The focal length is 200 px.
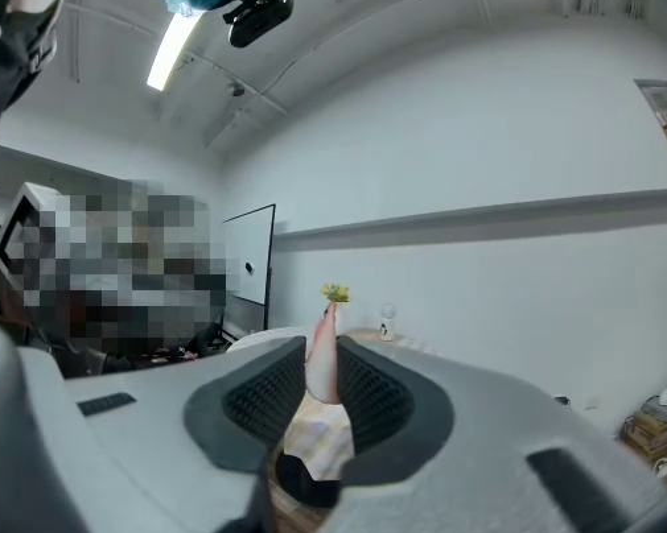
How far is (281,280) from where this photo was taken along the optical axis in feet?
6.75

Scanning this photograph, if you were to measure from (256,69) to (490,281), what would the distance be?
2972mm

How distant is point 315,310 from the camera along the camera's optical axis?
5.783ft

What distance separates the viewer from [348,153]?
1491mm

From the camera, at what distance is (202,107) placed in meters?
2.06

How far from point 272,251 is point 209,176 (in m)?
2.17

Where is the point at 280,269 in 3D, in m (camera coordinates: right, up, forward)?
(-0.561, -0.041, 2.088)

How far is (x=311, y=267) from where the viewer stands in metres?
1.83

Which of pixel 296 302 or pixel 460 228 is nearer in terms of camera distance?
pixel 460 228

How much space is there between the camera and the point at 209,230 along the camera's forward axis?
2.97 m

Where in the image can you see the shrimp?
(321, 352)

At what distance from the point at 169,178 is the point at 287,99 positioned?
2234 mm

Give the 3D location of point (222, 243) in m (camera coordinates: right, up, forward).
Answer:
(-1.443, 0.277, 2.367)

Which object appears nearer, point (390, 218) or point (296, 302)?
point (390, 218)

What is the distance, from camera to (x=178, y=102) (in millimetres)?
1774

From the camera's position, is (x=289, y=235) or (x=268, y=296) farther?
(x=289, y=235)

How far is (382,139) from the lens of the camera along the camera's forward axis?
4.314ft

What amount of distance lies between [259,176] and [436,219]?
2110 mm
